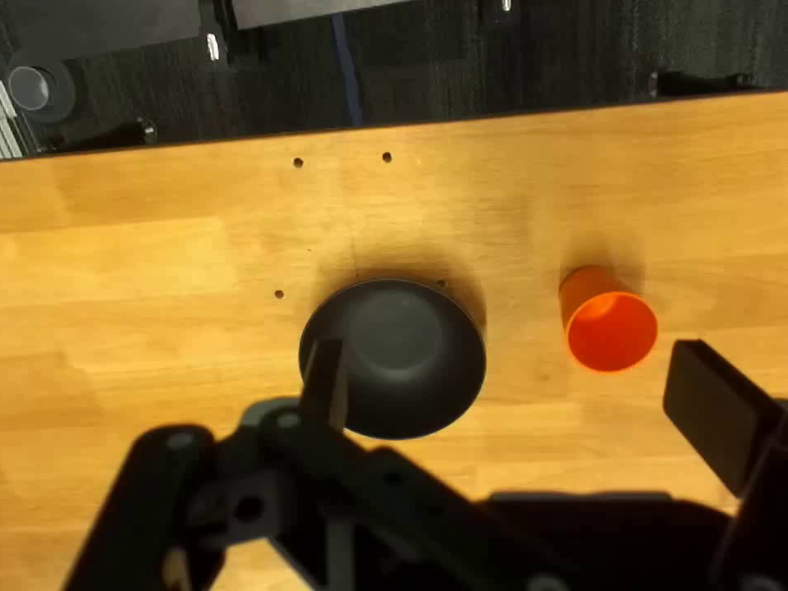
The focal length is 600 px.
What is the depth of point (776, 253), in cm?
55.5
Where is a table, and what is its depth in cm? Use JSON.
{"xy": [116, 271], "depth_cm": 60.7}
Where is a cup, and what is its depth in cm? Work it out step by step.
Position in the image: (610, 328)
Edge pixels: (598, 266), (619, 370)
Span in pixels = √((619 - 598)² + (370 - 266)²) = 106 px
Real span ≈ 10.0 cm
Depth = focal length · real span / span in pixels = 600 · 10.0 / 106 = 56.6 cm
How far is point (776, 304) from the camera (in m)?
0.577
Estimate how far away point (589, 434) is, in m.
0.652
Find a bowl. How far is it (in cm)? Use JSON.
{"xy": [396, 354], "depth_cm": 61.9}
